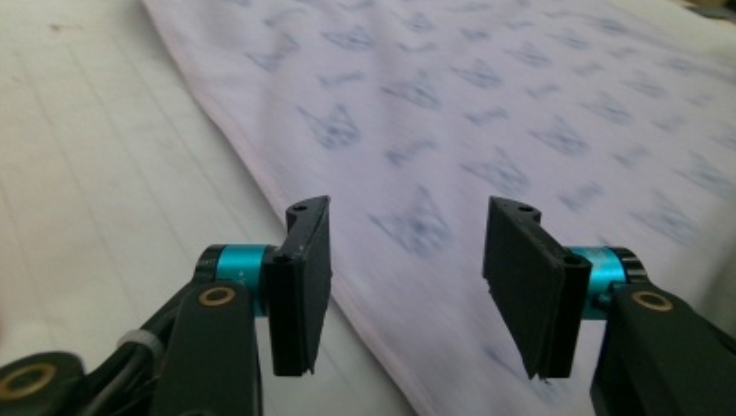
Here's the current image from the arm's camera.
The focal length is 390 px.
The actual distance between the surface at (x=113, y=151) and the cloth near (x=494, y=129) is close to 17.4 centimetres.
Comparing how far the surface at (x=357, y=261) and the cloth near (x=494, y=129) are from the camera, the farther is the cloth near (x=494, y=129).
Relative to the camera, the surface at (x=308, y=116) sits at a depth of 18.5 centimetres.
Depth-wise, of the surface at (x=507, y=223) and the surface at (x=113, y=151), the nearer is the surface at (x=507, y=223).
